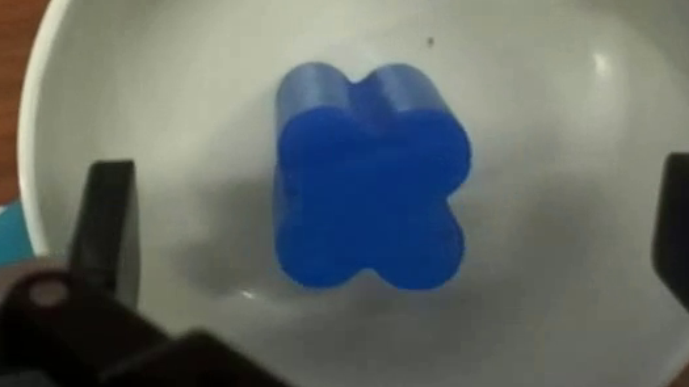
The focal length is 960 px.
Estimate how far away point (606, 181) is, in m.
0.190
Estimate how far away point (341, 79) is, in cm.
21.2
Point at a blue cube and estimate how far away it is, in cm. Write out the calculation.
Position in the image: (370, 194)
Edges: (275, 175), (466, 178)
Size in the image = sqrt((466 - 275)^2 + (178 - 175)^2) = 191 px
Real size: about 3.6 cm
Depth = focal length * real size / size in the image = 960 * 3.6 / 191 = 18.1 cm
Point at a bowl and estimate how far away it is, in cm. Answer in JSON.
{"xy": [205, 22], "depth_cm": 21.5}
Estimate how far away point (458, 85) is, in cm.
21.7
